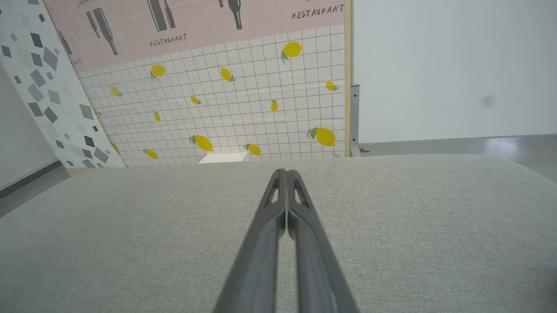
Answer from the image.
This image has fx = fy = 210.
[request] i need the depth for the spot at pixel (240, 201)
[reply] That's 33.5cm.
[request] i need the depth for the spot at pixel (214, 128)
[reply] That's 99.4cm.
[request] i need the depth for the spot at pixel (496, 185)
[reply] That's 29.8cm.
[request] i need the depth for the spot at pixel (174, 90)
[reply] That's 94.0cm.
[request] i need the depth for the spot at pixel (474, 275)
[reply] That's 19.2cm.
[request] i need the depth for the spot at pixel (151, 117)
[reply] That's 103.2cm.
